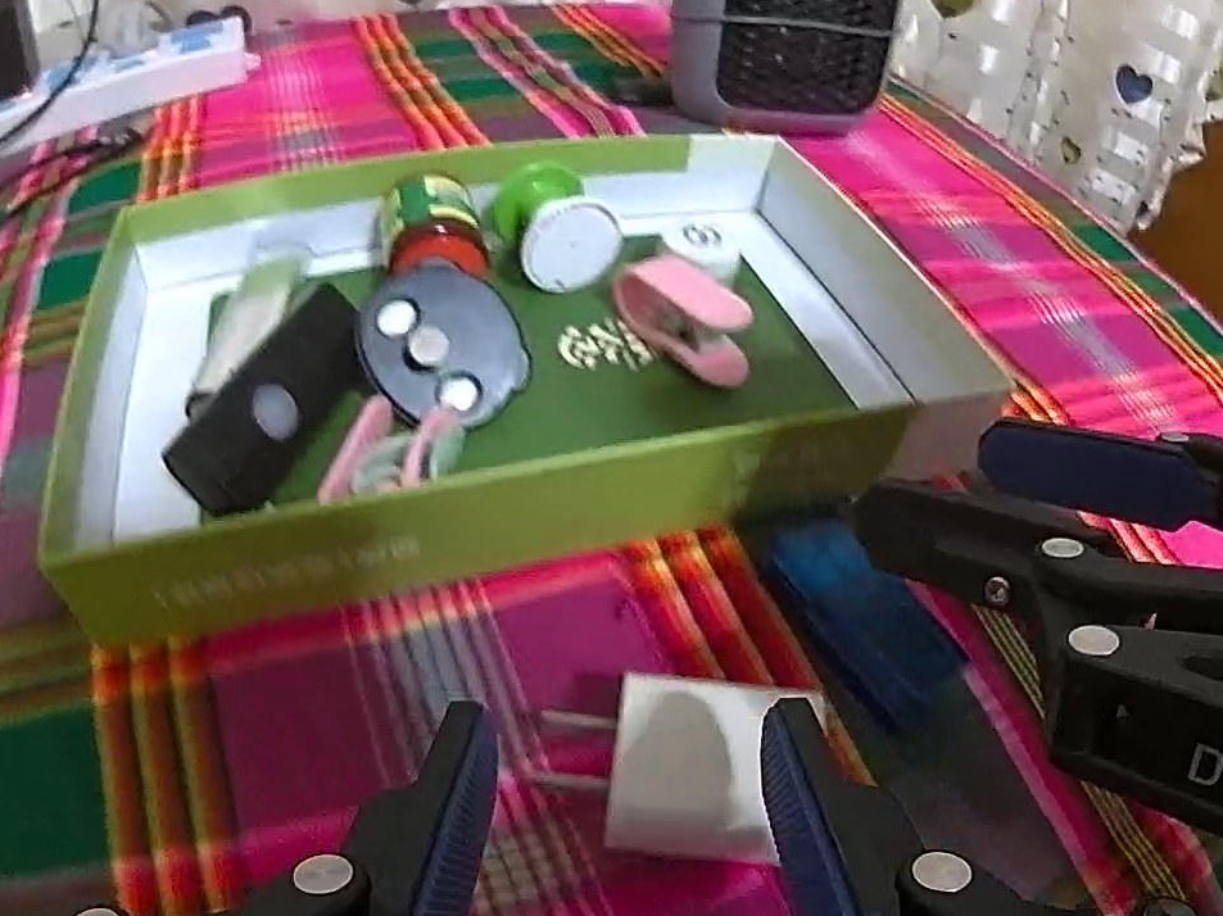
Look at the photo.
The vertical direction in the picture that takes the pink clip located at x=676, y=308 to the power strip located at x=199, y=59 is up.
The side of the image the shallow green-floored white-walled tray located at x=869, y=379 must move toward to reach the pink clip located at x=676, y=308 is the left.
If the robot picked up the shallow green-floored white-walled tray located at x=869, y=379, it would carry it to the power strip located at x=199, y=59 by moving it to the left in the frame.
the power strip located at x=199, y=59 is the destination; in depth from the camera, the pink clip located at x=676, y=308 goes farther
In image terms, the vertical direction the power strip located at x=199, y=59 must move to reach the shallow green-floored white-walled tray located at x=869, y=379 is down.
